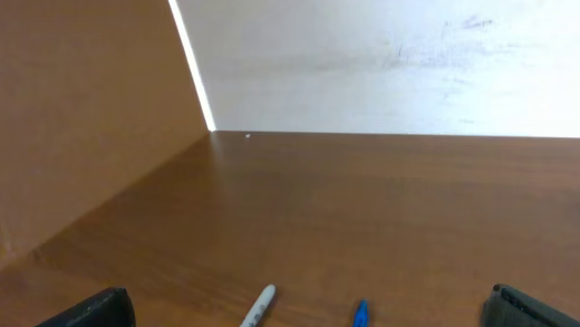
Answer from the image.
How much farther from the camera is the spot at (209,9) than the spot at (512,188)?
0.253 m
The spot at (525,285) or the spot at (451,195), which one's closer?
The spot at (525,285)
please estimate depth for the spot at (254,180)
0.559 m
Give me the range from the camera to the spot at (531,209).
0.380 m
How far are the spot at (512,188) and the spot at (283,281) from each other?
0.298 m
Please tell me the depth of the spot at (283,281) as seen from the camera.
0.352 m
